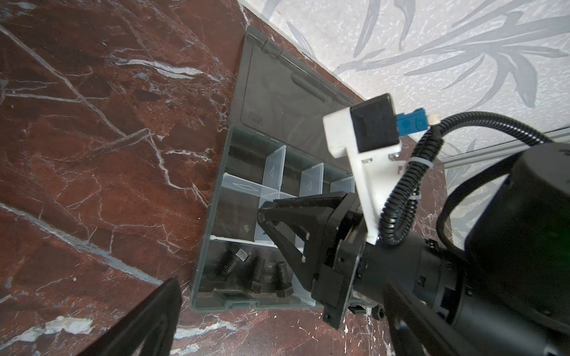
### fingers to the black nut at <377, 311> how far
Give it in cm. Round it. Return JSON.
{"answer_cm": 39}

